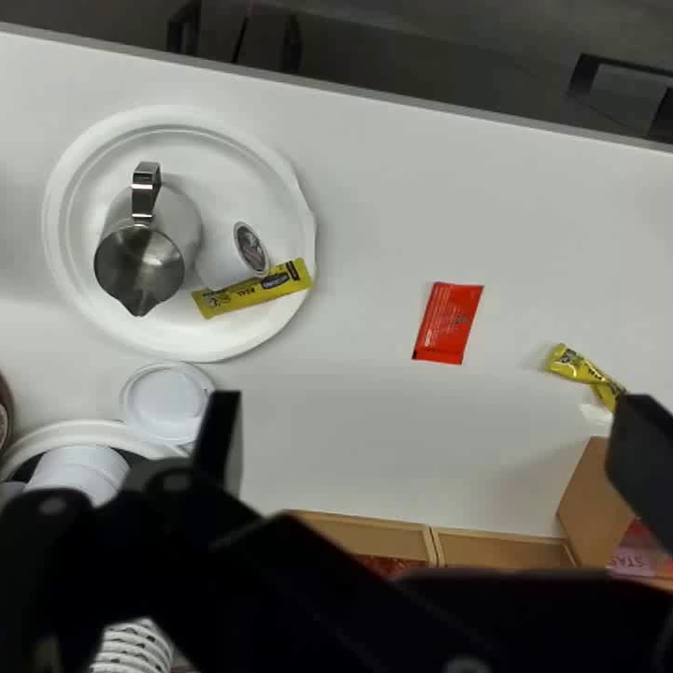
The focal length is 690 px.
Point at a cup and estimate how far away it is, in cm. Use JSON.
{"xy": [235, 260], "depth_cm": 54.6}
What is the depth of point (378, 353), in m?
0.646
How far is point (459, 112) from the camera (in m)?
0.540
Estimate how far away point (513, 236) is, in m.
0.589
